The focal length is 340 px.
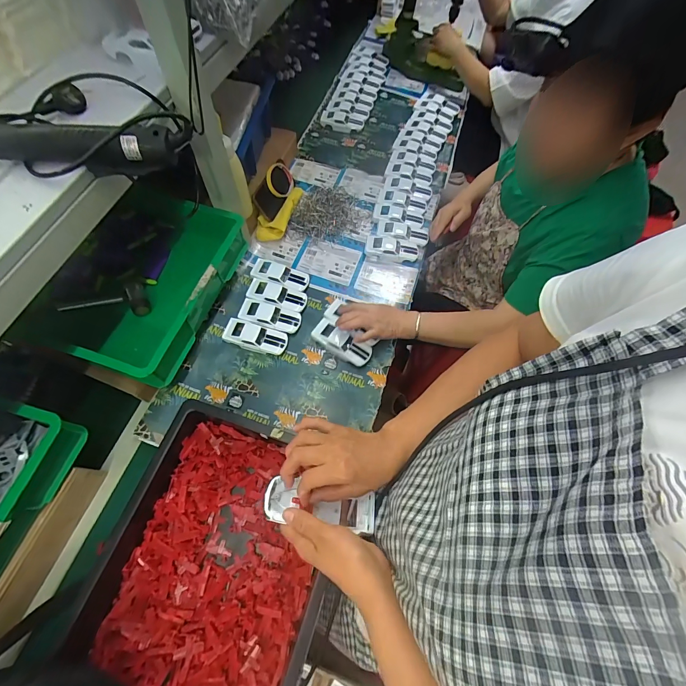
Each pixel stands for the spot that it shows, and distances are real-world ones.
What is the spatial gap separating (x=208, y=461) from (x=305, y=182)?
74.3cm

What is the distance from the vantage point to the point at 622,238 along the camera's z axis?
0.578 metres

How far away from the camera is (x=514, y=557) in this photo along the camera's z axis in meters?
0.182

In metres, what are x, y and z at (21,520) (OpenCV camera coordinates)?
(-0.433, 0.239, 0.460)

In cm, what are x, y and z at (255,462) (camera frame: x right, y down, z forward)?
(-15.2, 20.7, 59.1)

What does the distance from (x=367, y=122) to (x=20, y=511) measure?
117.7 centimetres

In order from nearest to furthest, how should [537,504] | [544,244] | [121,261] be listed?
[537,504]
[544,244]
[121,261]

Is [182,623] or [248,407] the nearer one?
[182,623]

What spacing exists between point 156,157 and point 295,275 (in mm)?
414

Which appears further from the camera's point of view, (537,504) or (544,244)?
(544,244)

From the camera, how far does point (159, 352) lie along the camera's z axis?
553 mm

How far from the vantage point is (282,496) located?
412mm

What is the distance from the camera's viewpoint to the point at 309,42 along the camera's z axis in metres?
1.006

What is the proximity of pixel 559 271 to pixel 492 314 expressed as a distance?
129mm

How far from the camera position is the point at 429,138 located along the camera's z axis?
3.376ft

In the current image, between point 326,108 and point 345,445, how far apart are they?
3.435 feet

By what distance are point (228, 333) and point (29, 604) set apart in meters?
0.493

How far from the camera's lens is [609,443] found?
0.176 metres

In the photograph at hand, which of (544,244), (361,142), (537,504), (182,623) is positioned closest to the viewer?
(537,504)

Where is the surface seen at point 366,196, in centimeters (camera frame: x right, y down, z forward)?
(6.4, -40.4, 93.8)

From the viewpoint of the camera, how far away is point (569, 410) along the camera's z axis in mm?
204

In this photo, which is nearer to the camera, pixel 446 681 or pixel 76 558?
pixel 446 681

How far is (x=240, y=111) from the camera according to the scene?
2.285 feet
